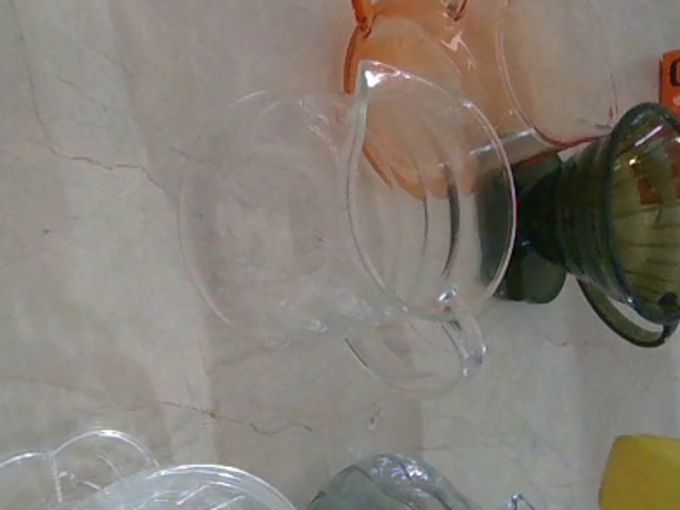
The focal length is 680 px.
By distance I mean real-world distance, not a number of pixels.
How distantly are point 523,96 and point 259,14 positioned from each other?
0.117 m

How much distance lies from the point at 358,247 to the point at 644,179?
24.0cm

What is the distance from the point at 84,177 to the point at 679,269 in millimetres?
301

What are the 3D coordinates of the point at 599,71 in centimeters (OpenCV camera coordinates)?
(11.2, -8.0, 30.7)

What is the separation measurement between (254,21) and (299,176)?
0.233 feet

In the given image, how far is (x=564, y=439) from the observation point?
43.1cm

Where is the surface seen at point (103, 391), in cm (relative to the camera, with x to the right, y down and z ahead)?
(-8.7, 5.0, 24.4)

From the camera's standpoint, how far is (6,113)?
223mm

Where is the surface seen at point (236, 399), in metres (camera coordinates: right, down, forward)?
(-0.043, 0.060, 0.282)

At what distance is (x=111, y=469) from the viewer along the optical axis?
0.808 ft

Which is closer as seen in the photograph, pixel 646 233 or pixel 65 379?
pixel 65 379

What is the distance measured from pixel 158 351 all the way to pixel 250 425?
0.054 m

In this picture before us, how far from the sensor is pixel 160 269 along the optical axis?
0.260 metres

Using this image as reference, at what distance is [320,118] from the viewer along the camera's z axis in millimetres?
315

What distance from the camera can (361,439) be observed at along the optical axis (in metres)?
0.327

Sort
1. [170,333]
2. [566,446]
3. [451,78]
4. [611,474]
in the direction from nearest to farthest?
[611,474]
[170,333]
[451,78]
[566,446]

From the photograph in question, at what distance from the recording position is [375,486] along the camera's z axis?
295mm

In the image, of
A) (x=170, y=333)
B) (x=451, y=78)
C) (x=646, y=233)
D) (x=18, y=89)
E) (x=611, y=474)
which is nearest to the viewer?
(x=611, y=474)

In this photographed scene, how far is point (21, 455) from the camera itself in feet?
0.736

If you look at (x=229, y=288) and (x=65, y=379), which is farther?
(x=229, y=288)

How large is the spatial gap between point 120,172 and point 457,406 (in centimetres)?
21.7

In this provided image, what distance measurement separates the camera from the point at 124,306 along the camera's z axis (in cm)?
25.0

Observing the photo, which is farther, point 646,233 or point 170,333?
point 646,233
